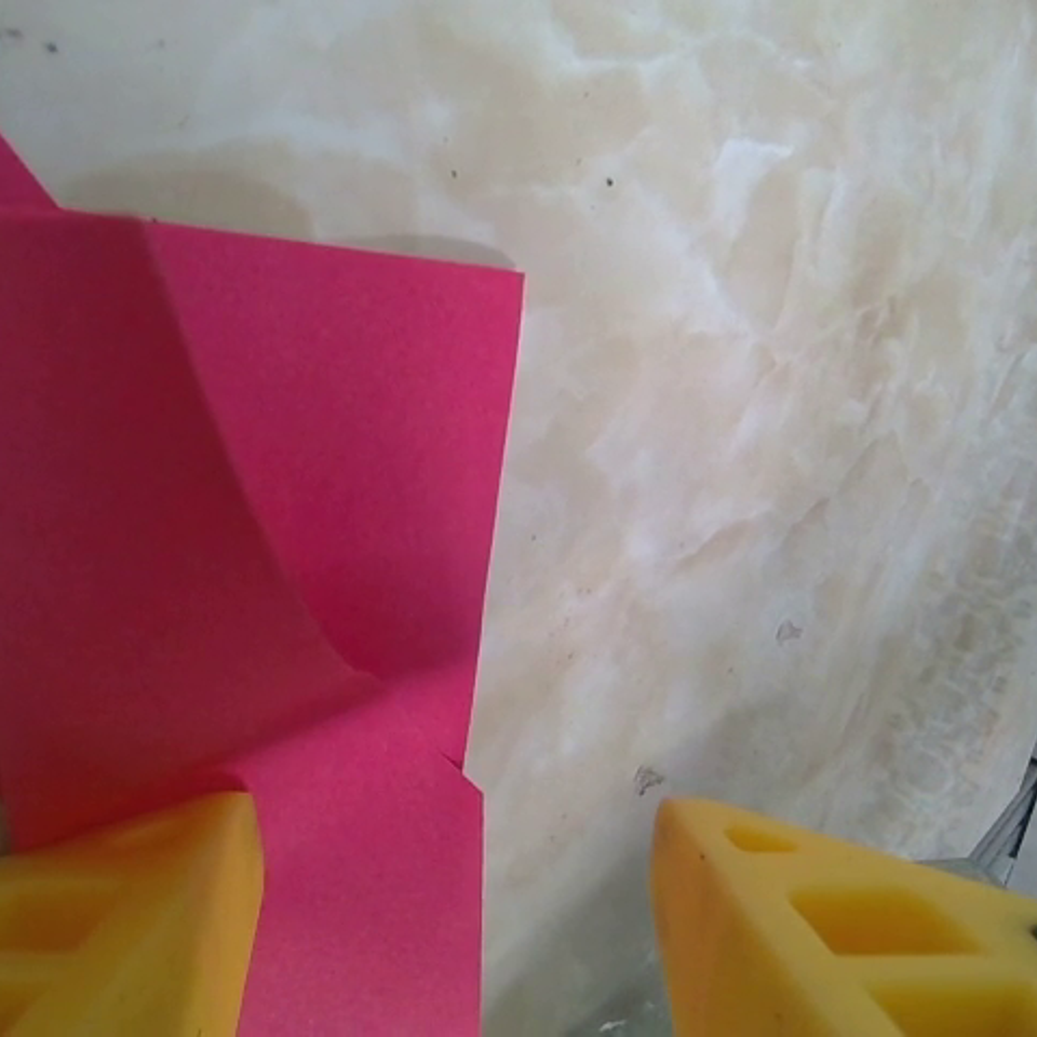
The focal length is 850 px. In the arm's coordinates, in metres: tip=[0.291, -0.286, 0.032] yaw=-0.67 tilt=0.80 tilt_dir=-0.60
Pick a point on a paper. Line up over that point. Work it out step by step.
Paper: pixel (154, 454)
Spot straight below the gripper: (381, 782)
Offset right in the picture ≈ -0.021 m
Offset up in the picture ≈ 0.046 m
Picture right, in the arm's axes = (cos(yaw), sin(yaw)) = (cos(-0.67), sin(-0.67)) = (0.784, -0.621)
Picture up, in the arm's axes = (-sin(yaw), cos(yaw)) = (0.621, 0.784)
Move = offset right × picture right + offset up × picture up = -0.021 × (0.784, -0.621) + 0.046 × (0.621, 0.784) = (0.012, 0.049) m
Target = tip + move = (0.291, -0.286) + (0.012, 0.049) = (0.303, -0.237) m
Length of the move = √(0.012² + 0.049²) = 0.050 m
Lined up to begin with (within 0.02 m)? 0.050 ≥ 0.02, so no
